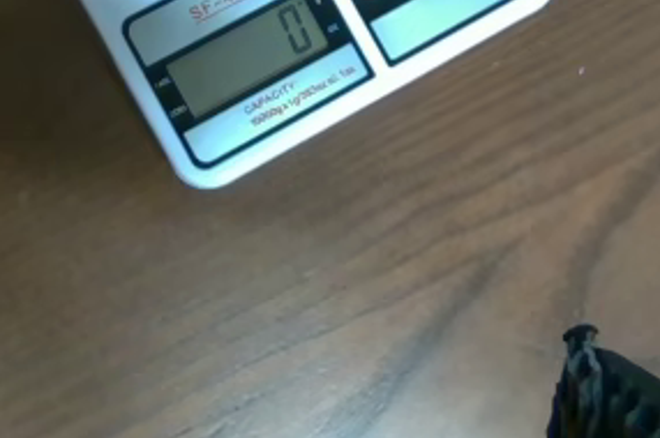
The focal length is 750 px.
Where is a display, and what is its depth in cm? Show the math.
Position in the image: (278, 40)
Opposite edges: (180, 90), (315, 19)
Apparent size = sqrt((315 - 180)^2 + (90 - 19)^2) = 153 px
Physical size ≈ 5.1 cm
Distance = focal length * physical size / apparent size = 750 * 5.1 / 153 = 25.0 cm
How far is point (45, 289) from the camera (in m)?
0.25
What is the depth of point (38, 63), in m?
0.26
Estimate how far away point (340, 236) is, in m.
0.26
